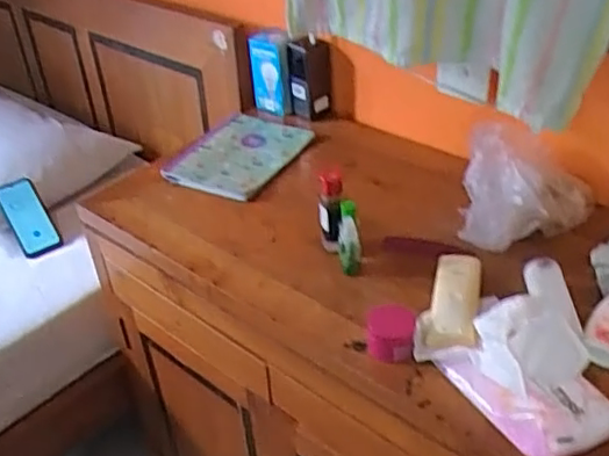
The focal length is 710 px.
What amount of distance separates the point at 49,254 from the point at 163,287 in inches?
17.78

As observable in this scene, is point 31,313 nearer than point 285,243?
No

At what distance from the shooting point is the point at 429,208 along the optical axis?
1.095 m

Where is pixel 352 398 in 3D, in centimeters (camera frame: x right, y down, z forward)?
(5.5, 19.3, 80.5)

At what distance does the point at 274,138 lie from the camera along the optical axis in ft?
3.904

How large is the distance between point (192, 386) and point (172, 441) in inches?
10.34

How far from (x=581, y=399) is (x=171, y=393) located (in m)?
0.694

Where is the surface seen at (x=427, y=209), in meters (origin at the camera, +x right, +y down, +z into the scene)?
(0.187, -0.028, 1.097)

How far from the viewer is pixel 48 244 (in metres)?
1.350

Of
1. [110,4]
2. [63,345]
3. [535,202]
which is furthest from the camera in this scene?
[110,4]

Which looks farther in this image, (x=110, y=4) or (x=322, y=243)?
(x=110, y=4)

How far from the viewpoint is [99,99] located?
1.599m

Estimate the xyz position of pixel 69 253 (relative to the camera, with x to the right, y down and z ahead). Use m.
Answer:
(-0.449, 0.049, 1.341)

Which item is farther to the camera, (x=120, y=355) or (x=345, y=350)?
(x=120, y=355)

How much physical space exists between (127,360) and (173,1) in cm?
69.0

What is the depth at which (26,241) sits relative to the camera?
4.444 feet

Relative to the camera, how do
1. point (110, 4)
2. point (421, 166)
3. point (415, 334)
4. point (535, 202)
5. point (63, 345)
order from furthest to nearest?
point (110, 4) → point (63, 345) → point (421, 166) → point (535, 202) → point (415, 334)

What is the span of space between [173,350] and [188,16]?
60.2cm

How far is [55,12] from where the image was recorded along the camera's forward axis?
153.8 cm

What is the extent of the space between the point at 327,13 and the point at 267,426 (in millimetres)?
634

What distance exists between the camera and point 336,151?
1135 mm

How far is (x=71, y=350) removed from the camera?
4.062 ft

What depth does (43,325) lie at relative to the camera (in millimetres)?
1227
